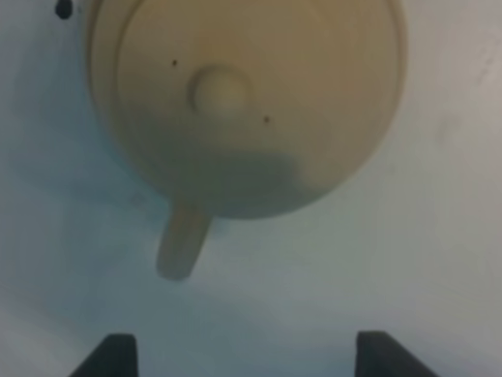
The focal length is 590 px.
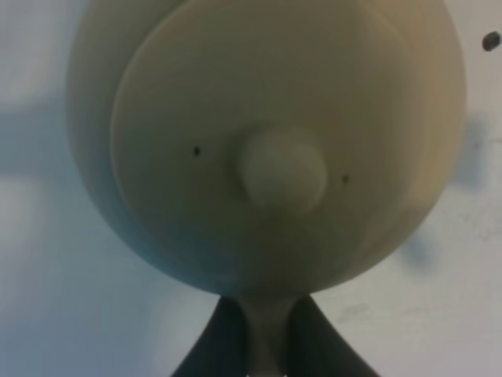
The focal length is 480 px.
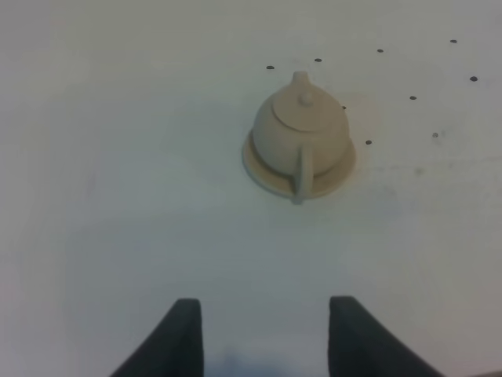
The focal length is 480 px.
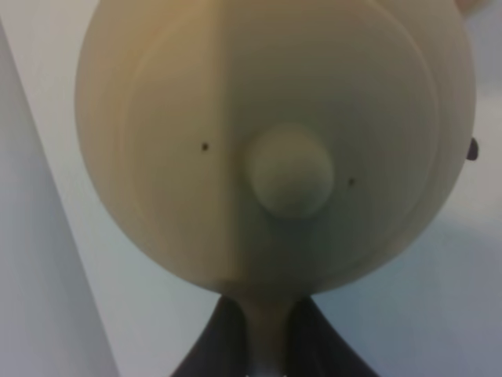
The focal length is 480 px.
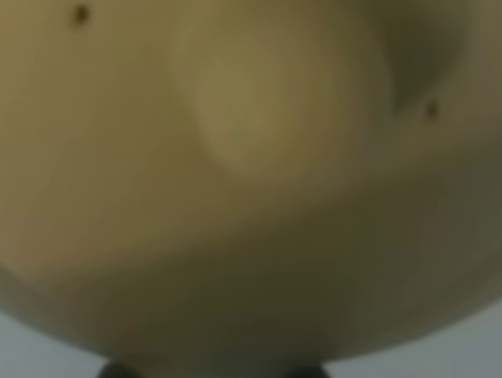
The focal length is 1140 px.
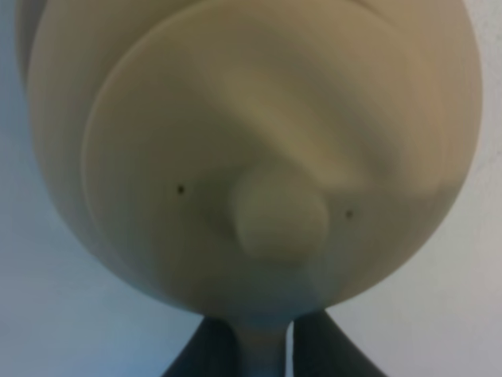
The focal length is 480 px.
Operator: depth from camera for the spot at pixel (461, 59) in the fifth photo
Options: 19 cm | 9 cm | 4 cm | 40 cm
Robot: 9 cm
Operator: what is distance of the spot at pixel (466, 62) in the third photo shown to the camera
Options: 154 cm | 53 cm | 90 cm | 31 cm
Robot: 53 cm
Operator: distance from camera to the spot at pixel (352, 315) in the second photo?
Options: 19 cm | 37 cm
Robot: 19 cm
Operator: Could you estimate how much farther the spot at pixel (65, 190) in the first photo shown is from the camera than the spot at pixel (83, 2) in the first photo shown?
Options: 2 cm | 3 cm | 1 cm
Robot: 3 cm
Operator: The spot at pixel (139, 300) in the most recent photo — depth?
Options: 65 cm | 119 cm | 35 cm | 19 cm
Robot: 19 cm
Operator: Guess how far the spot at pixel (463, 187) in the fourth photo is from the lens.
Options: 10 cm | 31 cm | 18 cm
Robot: 18 cm
